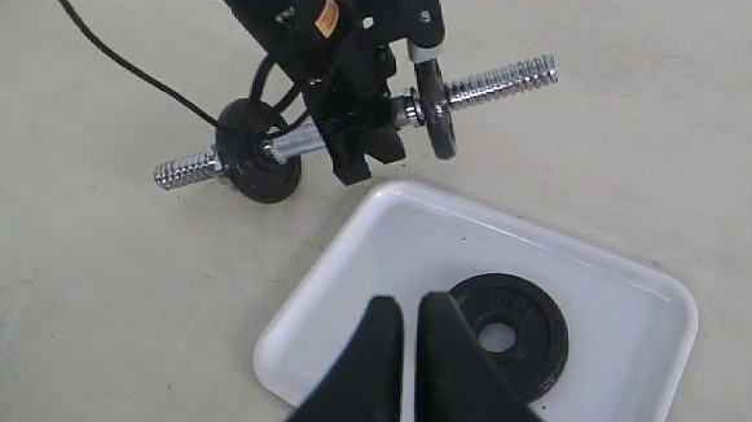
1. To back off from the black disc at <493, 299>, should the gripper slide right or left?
Left.
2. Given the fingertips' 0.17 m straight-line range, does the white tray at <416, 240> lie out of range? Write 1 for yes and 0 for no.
1
